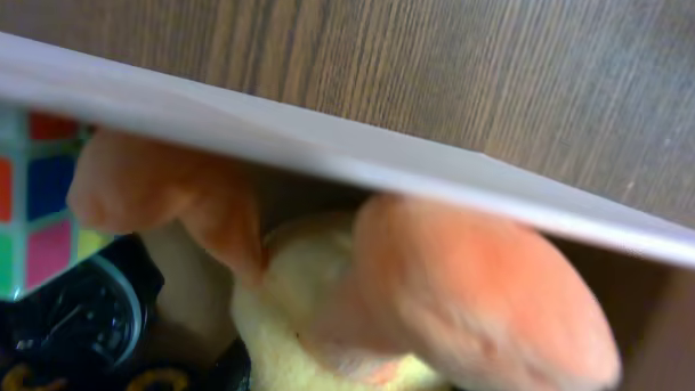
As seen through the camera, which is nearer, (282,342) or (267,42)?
(282,342)

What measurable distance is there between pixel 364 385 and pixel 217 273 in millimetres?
87

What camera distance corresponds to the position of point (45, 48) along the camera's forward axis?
0.401ft

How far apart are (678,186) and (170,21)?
0.675 feet

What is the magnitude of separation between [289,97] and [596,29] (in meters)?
0.114

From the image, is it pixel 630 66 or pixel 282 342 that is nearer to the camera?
pixel 282 342

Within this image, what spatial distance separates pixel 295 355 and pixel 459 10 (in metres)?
0.123

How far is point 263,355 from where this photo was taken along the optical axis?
0.260 ft

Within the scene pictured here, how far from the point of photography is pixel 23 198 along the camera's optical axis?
0.088 metres

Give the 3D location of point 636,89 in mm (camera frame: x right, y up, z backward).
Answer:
(110, 40, -138)

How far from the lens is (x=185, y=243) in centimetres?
14.4

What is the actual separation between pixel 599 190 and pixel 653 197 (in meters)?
0.024

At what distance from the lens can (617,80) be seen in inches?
5.39

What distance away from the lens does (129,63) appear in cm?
13.2

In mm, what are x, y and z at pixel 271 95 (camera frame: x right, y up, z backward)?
(-28, 37, -136)

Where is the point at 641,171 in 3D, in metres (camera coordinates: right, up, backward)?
(0.119, 0.010, -0.146)

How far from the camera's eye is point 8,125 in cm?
8.4

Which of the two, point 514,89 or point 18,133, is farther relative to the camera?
point 514,89

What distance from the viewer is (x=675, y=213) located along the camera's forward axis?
0.494 feet

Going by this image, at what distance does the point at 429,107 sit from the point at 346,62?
1.38 inches

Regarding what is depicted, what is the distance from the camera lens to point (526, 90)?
13.8 centimetres
